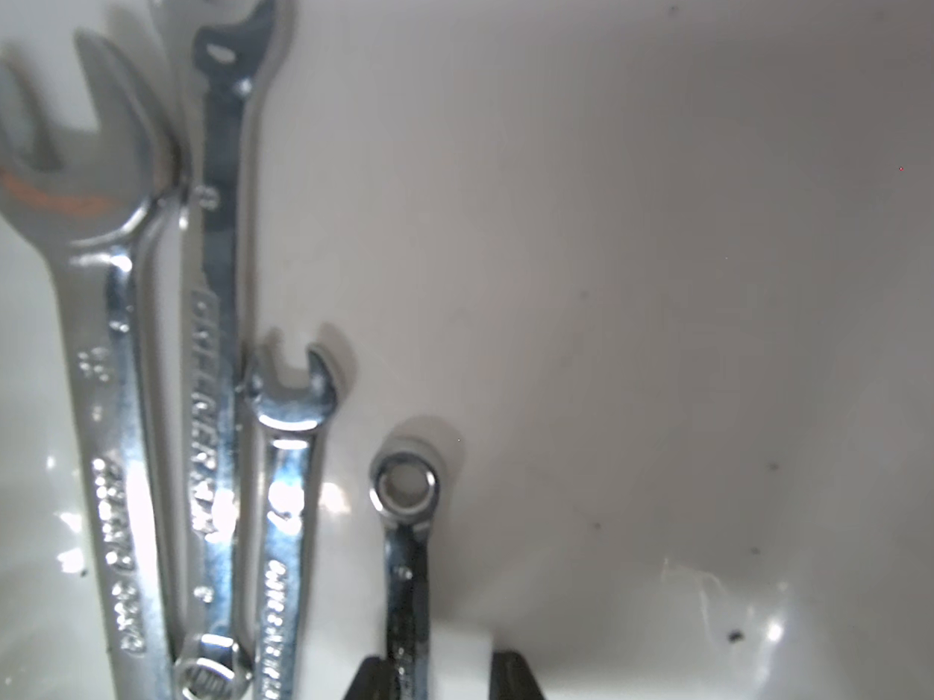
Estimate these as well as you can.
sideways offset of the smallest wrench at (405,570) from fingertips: Left by 0.5 cm
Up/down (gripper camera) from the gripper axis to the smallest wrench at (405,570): Up
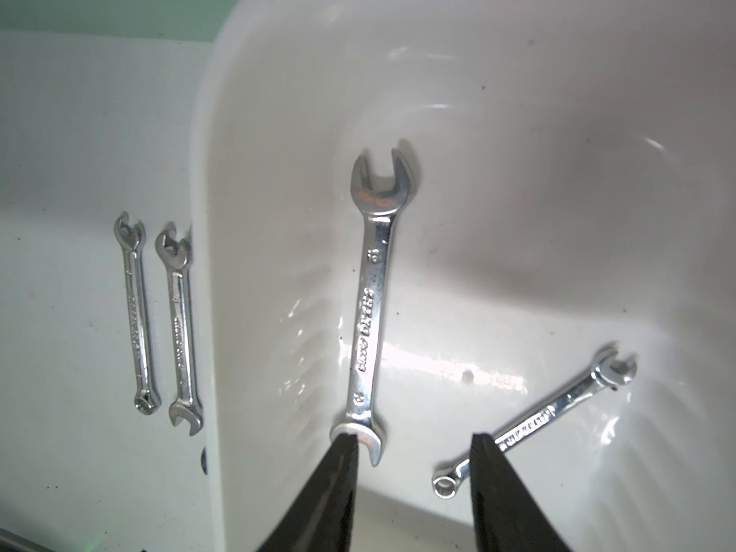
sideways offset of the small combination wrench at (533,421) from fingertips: Right by 5.8 cm
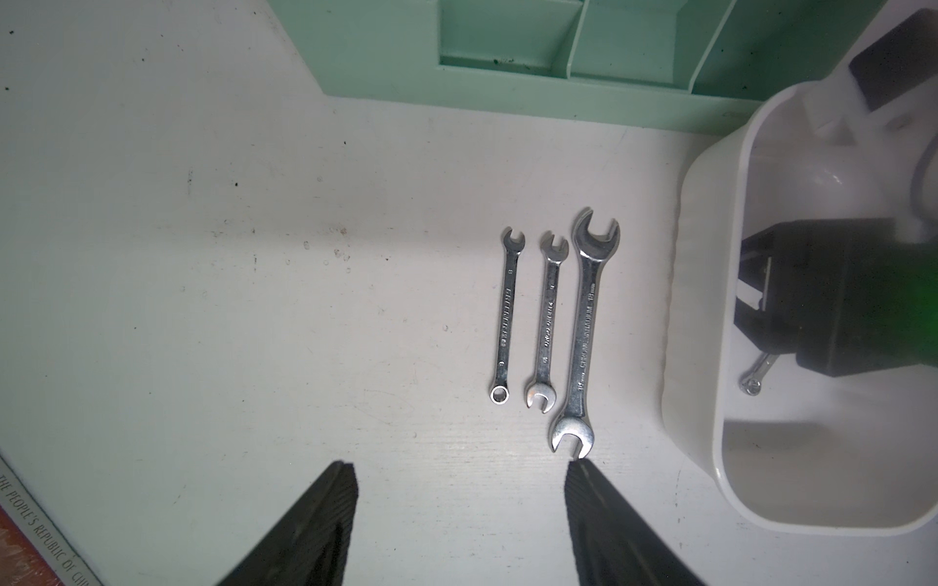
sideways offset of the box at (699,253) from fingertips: Right by 15.5 cm
